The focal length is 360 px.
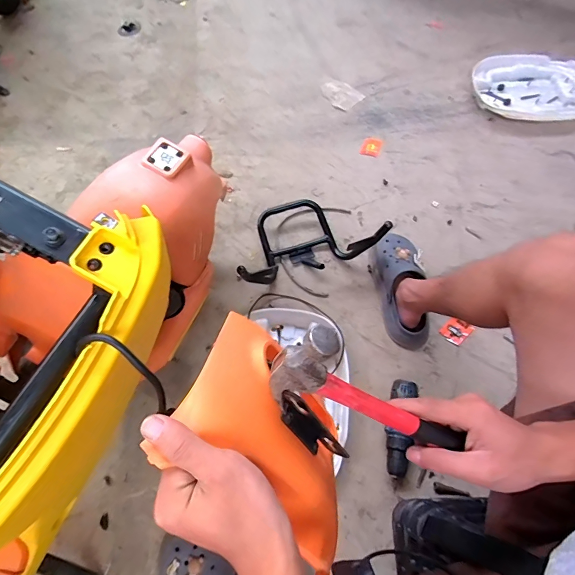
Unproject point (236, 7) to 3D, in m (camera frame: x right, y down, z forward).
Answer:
(-0.197, -1.067, 1.425)

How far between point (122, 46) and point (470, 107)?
1206mm

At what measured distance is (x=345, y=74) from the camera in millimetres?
1253

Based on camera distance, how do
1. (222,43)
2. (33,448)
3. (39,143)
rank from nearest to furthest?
(33,448) → (39,143) → (222,43)

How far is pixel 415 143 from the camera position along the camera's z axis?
1.08m

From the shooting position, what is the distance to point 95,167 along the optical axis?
41.76 inches

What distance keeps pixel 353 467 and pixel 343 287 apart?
393 mm

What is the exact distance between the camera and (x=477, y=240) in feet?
3.03

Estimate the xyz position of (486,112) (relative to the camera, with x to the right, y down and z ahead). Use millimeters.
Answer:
(591, -519, 1129)

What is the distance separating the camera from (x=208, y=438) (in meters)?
0.25

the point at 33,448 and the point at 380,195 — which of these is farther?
the point at 380,195

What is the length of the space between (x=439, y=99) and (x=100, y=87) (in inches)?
43.12

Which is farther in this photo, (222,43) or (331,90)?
(222,43)

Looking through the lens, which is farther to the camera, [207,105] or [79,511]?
[207,105]

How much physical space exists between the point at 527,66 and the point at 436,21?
0.38 meters

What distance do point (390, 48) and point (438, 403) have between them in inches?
53.07

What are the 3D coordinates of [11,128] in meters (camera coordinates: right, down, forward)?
(-0.882, -0.504, 1.147)

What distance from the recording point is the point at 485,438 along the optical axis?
30.8 cm

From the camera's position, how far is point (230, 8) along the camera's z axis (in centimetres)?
142.3

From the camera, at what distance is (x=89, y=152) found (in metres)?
1.08

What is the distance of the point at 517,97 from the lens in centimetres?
115.5

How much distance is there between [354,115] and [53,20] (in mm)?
1232

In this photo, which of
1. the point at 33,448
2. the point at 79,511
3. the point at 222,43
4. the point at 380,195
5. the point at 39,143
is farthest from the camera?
the point at 222,43
